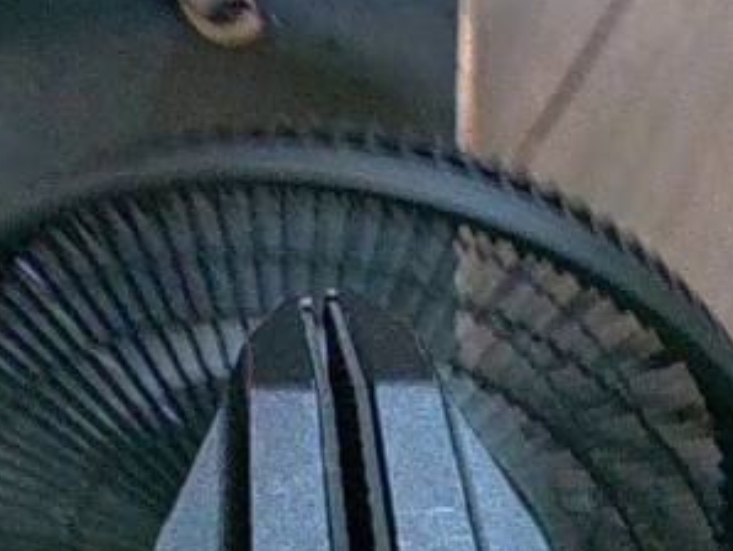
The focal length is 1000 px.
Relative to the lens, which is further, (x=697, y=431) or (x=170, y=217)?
(x=697, y=431)

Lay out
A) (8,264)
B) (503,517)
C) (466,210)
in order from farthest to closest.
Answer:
(8,264)
(466,210)
(503,517)

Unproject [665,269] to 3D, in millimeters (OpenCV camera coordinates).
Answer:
(72, -2, 260)

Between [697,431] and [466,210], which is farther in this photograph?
[697,431]

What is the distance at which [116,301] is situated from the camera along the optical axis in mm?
266

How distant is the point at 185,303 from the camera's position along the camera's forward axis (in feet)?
0.801

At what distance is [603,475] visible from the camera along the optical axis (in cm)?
30.0

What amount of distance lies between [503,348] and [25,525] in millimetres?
189

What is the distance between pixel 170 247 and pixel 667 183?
0.545 meters

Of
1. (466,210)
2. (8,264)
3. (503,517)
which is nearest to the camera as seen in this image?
(503,517)

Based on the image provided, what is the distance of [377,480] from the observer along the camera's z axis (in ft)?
0.257

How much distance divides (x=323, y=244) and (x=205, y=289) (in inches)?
1.30

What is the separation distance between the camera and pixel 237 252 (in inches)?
9.13

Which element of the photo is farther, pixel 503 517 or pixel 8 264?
pixel 8 264

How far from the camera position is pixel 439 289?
0.766ft

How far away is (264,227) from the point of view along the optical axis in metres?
0.227

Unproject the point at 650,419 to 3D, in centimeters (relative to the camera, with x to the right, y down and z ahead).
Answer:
(7.4, 3.8, 28.4)

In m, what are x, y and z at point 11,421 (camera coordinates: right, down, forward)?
(-0.119, 0.049, 0.325)

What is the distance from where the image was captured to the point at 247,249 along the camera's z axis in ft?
0.758

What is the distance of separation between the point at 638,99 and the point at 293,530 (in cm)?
77.6

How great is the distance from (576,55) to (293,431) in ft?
3.054

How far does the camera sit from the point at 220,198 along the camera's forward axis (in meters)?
0.224

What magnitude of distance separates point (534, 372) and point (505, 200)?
7.7 centimetres
